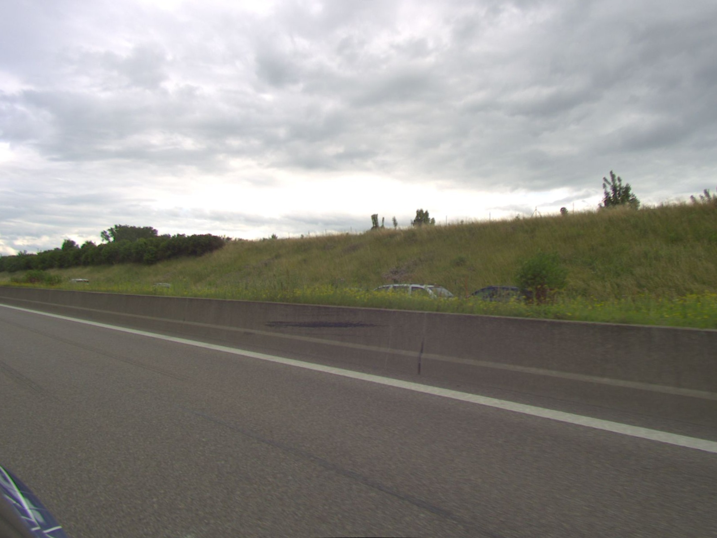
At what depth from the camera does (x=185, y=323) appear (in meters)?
11.7

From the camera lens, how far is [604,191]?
48406mm

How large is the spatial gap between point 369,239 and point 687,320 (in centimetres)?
5469

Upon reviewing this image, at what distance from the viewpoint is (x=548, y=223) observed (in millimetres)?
42831

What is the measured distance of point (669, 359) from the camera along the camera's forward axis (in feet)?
15.0

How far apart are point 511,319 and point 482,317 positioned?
1.30ft

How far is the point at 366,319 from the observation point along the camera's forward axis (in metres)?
7.44

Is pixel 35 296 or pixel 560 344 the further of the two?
pixel 35 296

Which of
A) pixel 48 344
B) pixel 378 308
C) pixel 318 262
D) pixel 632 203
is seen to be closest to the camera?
pixel 378 308

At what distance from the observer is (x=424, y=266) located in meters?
46.0

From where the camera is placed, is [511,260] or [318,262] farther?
[318,262]

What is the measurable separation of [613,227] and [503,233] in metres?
10.1

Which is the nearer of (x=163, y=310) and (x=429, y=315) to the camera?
(x=429, y=315)

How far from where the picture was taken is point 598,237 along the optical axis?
3749 cm

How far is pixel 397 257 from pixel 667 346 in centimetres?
4659

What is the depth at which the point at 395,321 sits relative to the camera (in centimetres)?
705

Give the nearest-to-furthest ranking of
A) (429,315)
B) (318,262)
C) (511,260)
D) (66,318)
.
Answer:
(429,315)
(66,318)
(511,260)
(318,262)

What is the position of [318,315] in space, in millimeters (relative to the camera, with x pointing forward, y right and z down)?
(8246, -721, 837)

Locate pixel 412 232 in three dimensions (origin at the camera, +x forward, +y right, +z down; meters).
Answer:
(54.89, 6.70, -4.30)

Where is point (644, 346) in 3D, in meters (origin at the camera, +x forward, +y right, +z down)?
(4.71, 3.06, 0.81)

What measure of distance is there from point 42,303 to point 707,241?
4088cm

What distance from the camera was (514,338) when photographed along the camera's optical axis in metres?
5.72

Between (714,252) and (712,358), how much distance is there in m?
33.2
